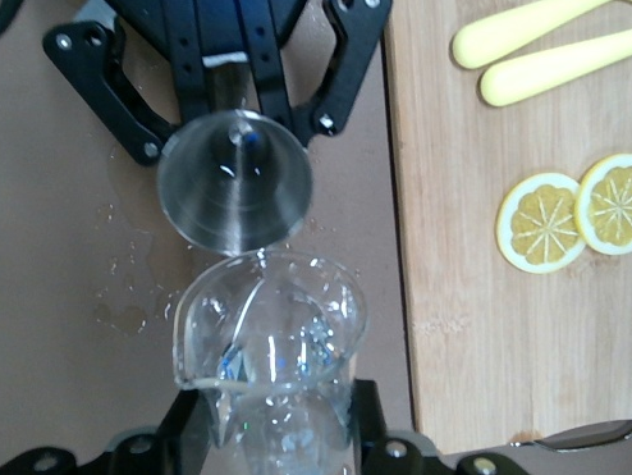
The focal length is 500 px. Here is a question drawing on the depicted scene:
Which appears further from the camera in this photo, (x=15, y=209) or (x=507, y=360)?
(x=507, y=360)

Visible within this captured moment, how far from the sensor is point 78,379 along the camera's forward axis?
0.308 m

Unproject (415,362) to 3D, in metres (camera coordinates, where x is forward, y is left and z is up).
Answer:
(0.304, -0.061, -0.077)

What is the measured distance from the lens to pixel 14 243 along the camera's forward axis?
0.932 ft

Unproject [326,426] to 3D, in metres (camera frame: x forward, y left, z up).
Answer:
(0.146, -0.003, -0.056)

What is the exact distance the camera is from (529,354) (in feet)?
1.008

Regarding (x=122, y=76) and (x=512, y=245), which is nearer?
(x=122, y=76)

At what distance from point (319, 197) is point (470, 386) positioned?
15.1 centimetres

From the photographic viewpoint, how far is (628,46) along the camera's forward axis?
0.832ft

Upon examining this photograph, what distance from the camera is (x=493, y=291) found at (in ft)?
0.965

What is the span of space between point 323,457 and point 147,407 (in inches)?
8.11

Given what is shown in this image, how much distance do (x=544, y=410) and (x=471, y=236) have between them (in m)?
0.131

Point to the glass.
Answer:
(269, 359)

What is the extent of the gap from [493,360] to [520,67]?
173 mm

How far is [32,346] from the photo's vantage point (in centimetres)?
30.0

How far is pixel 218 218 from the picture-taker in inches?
5.75

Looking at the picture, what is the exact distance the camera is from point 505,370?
12.16 inches

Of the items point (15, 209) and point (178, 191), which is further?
point (15, 209)
